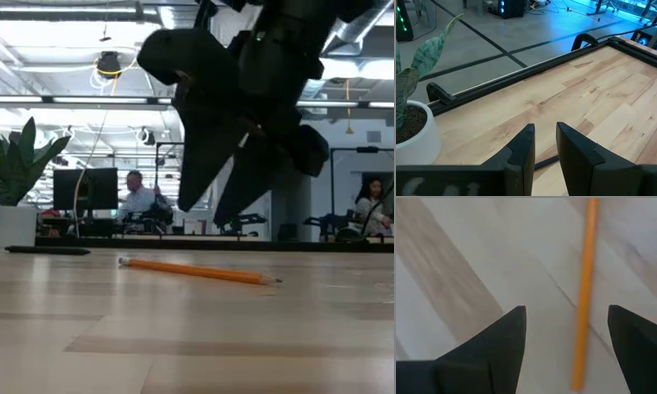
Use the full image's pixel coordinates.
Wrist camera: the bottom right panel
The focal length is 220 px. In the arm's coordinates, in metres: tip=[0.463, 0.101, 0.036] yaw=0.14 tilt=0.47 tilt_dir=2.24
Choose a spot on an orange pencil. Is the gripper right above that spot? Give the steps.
Orange pencil: pixel (586, 266)
Where the gripper would land: (577, 304)
Offset right in the image ≈ 0.007 m
Offset up in the image ≈ 0.025 m
Image right, in the arm's axes = (cos(yaw), sin(yaw)) = (cos(0.14), sin(0.14)) = (0.990, 0.140)
Image up, in the arm's axes = (-sin(yaw), cos(yaw)) = (-0.140, 0.990)
Move = offset right * image right + offset up * image up = 0.007 * (0.990, 0.140) + 0.025 * (-0.140, 0.990) = (0.003, 0.026) m
Goal = tip + move = (0.463, 0.101) + (0.003, 0.026) = (0.466, 0.127) m
Distance to move = sqrt(0.003^2 + 0.026^2) = 0.026 m
Lined up (within 0.02 m)? 0.026 >= 0.02, so no
